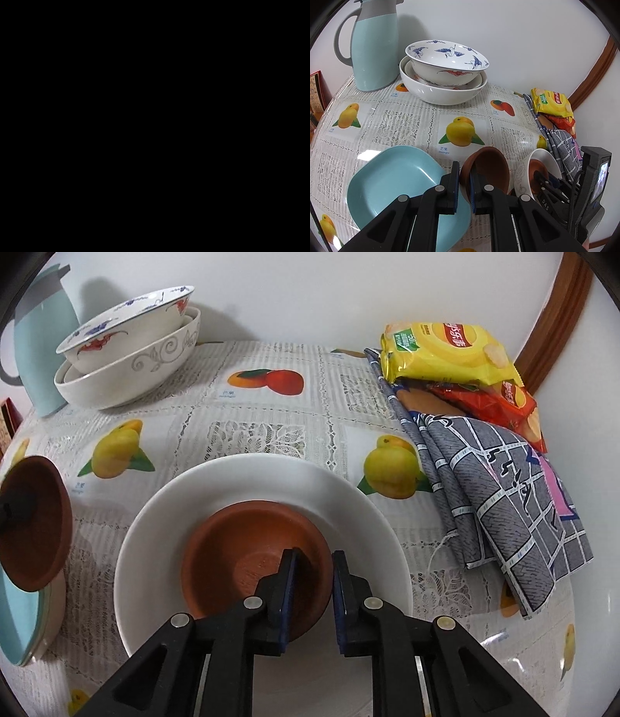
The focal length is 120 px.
In this picture, how far from the camera is the fruit-print tablecloth at (403, 126)? Roughly is fine.
19 centimetres
Is it the brown bowl at (490, 168) or the large white bowl at (444, 93) that's farther from the camera?
the large white bowl
Estimate the distance from the camera to the crane-patterned bowl at (445, 58). Roughly is fine.
27 centimetres
